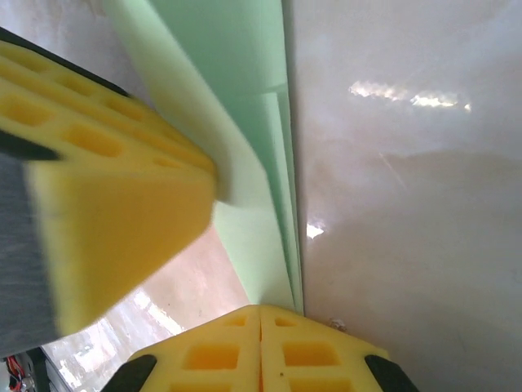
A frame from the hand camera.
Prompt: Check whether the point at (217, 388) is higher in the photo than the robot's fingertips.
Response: No.

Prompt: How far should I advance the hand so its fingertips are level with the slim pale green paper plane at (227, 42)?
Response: Something like 1.8 cm.

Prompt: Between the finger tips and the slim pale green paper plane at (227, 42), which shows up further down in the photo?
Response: In the photo, the finger tips appear further down.

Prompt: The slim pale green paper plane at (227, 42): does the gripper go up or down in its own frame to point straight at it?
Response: Move the gripper up.

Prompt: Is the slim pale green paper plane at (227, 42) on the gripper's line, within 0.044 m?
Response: No

